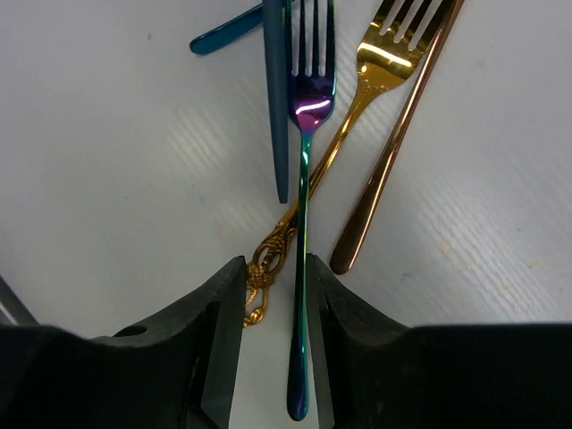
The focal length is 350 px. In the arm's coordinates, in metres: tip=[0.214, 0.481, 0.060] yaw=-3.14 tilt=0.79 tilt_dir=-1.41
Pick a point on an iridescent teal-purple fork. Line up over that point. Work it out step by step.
Iridescent teal-purple fork: at (310, 89)
Spot straight below the gripper: (284, 252)
Offset right in the picture ≈ 0.014 m
Offset up in the picture ≈ 0.074 m
Picture right, in the arm's axes = (cos(yaw), sin(yaw)) = (cos(-3.14), sin(-3.14)) = (-1.000, -0.002)
Picture up, in the arm's axes = (-sin(yaw), cos(yaw)) = (0.002, -1.000)
Move = offset right × picture right + offset up × picture up = 0.014 × (-1.000, -0.002) + 0.074 × (0.002, -1.000) = (-0.014, -0.074) m
New position = tip + move = (0.214, 0.481) + (-0.014, -0.074) = (0.200, 0.407) m
Distance to move = √((-0.014)² + (-0.074)²) = 0.075 m
Lined up to begin with (within 0.02 m)? 0.075 ≥ 0.02, so no
